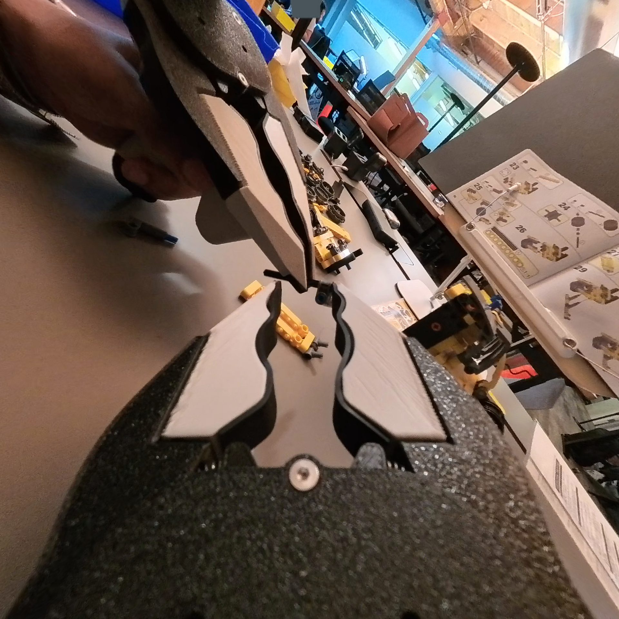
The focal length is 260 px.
<question>is the open instruction booklet @ <542, 227> nearer to camera compared to the grey connector @ <323, 294></question>
<answer>No.</answer>
<question>How far is the point at <338, 260> from me, looking through this camera (cm)? Leave out the unit.</question>
<answer>31.9</answer>
<question>At what distance from the camera does the point at <604, 508> appear (cm)? Leave out the unit.</question>
<answer>275.2</answer>
<question>Let me know the depth of the point at <605, 569>. (in cm) Leave out the unit.</question>
<answer>35.8</answer>
<question>How far away from the viewer does the point at <568, 53> sit (cm)? Leave out the unit.</question>
<answer>298.6</answer>
<question>Judge whether the point at <450, 419> lies more than 4cm away from the camera.</question>
<answer>Yes.</answer>
<question>What distance separates the point at <322, 46> from the camera (cm)? Leave out the unit.</question>
<answer>307.6</answer>
